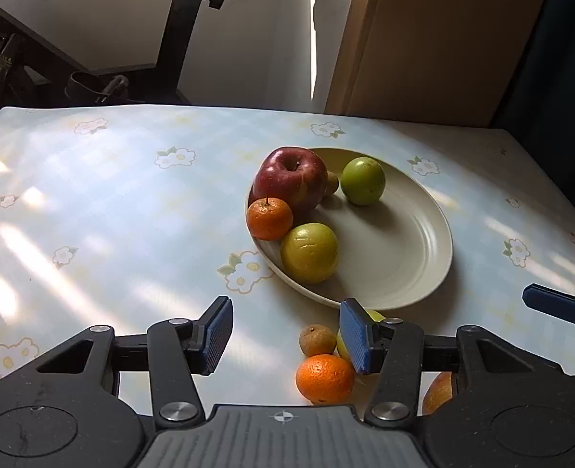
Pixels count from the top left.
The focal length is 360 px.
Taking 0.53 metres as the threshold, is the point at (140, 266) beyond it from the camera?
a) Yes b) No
b

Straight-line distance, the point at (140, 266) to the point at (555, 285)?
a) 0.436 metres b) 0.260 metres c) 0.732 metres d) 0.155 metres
a

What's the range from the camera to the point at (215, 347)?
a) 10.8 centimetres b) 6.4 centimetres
a

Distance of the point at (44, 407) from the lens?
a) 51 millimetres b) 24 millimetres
a

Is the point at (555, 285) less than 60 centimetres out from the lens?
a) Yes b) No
a

